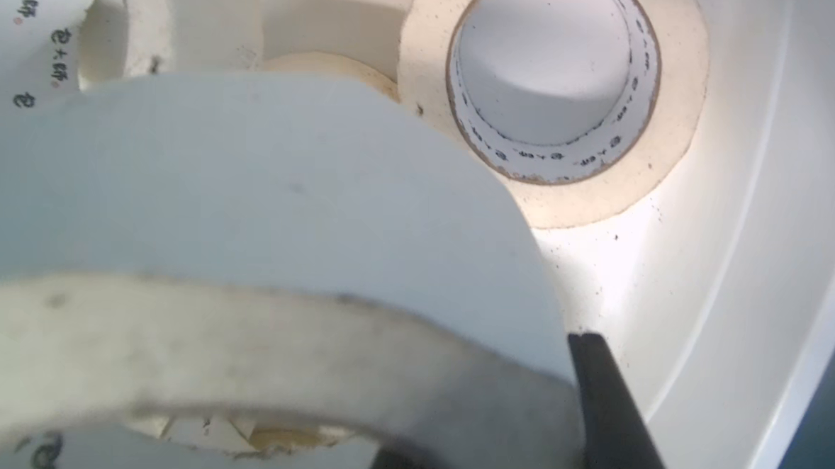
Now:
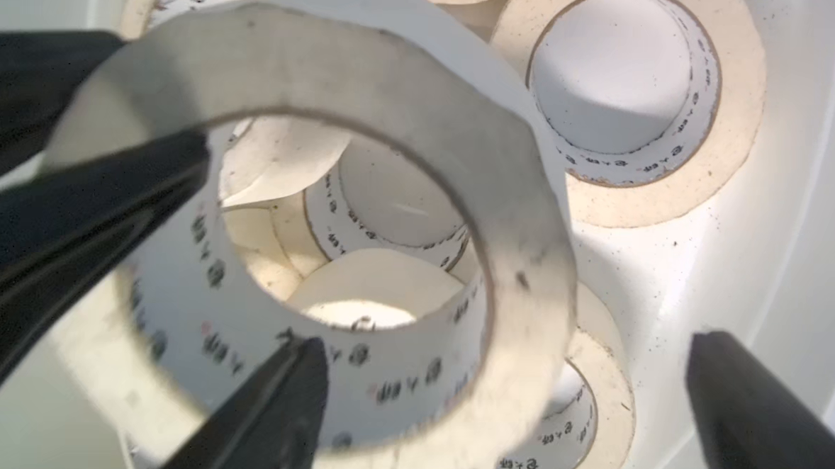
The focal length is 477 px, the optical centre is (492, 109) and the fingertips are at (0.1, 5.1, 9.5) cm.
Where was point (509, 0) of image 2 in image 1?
out of view
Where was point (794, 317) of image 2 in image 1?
[738, 314]
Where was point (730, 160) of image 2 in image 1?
[671, 151]
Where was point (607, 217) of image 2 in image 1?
[541, 217]
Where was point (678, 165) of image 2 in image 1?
[617, 158]
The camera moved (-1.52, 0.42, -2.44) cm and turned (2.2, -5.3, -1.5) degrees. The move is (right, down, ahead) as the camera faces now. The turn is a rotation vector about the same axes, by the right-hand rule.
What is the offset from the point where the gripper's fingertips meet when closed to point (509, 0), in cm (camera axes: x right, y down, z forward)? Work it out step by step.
Match in image 1: out of view, so can't triangulate
Depth by eye ≈ 20.2 cm
Right of the camera ≈ 0.7 cm
Down from the camera ≈ -4.3 cm
Offset = (right, down, depth) - fingertips = (0.7, -4.3, 20.2) - (0.1, 5.1, 9.5) = (0.6, -9.4, 10.7) cm
Would closing now pinch that exact spot? no
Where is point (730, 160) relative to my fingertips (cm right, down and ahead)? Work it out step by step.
Match in image 1: (671, 151)
Lens distortion: small
Without the rotation = (671, 151) rotated by (-2.2, 5.3, 1.5) degrees = (723, 177)
Disparity in y = 177 - 160 = 17 px
Pixels from centre = 177 - 109 = 68 px
Depth = (focal length × move down - pixels from centre × move ahead) / disparity = (477 × 0.42 - 68 × (-2.44)) / 17 = (200.34 - (-165.92)) / 17 = 366.26 / 17 = 21.5 cm
Right of the camera = (x - centre x) × depth / focal length = (730 - 492) × 21.5 / 477 = 10.7 cm
Down from the camera = (y - centre y) × depth / focal length = (160 - 109) × 21.5 / 477 = 2.3 cm
Offset = (right, down, depth) - fingertips = (10.7, 2.3, 21.5) - (0.1, 5.1, 9.5) = (10.6, -2.8, 12.0) cm
Would closing now pinch that exact spot? no
